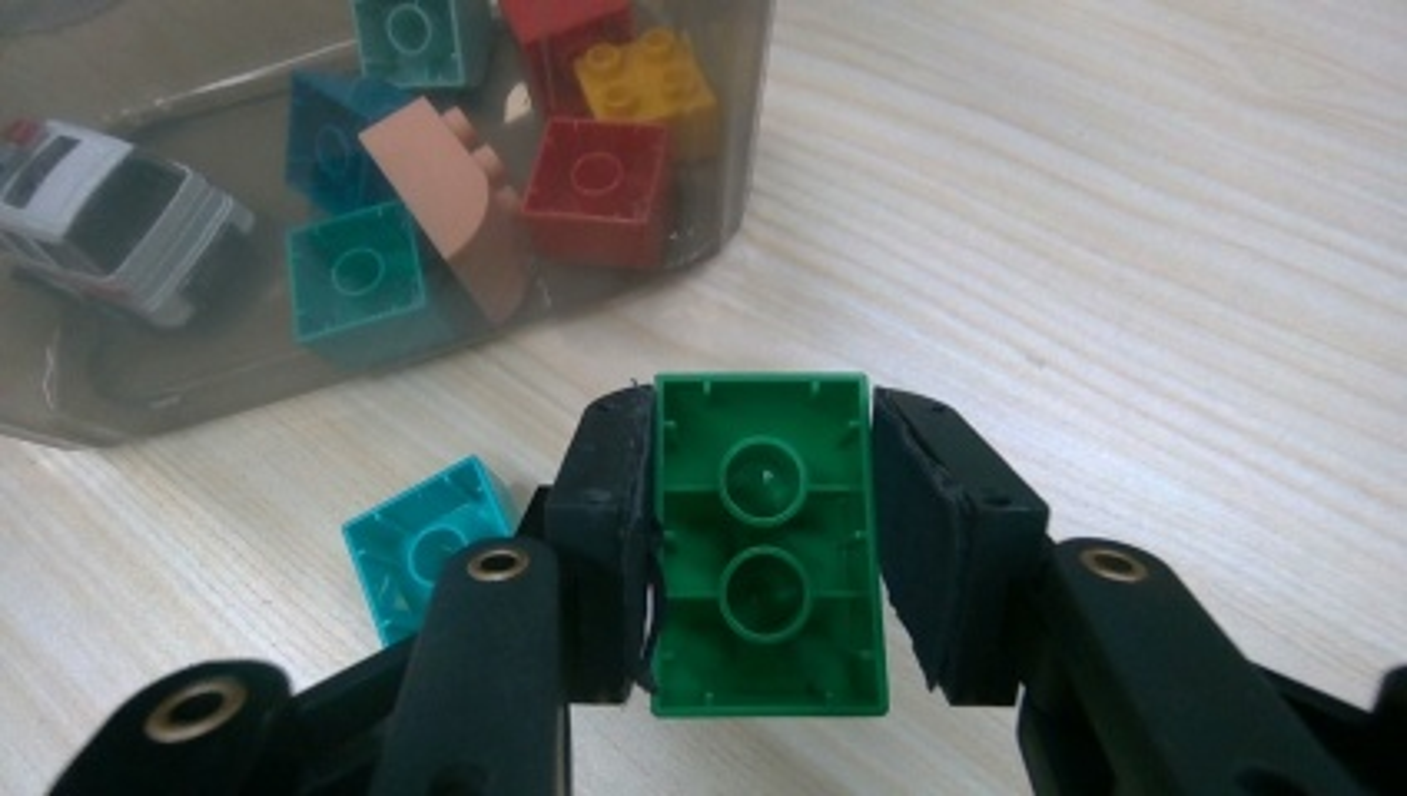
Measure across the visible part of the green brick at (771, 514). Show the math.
True size ≈ 4.4 cm
Edges: (771, 376), (771, 714)
Size in pixels = 714 - 376 = 338 px
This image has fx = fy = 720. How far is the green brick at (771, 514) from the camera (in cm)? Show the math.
Depth = focal length * true size / size in pixels = 720 * 4.4 / 338 = 9.4 cm
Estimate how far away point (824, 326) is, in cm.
18.9
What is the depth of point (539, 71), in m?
0.202
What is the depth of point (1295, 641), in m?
0.152
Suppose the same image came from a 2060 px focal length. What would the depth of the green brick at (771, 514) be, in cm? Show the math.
Depth = focal length * true size / size in pixels = 2060 * 4.4 / 338 = 26.8 cm
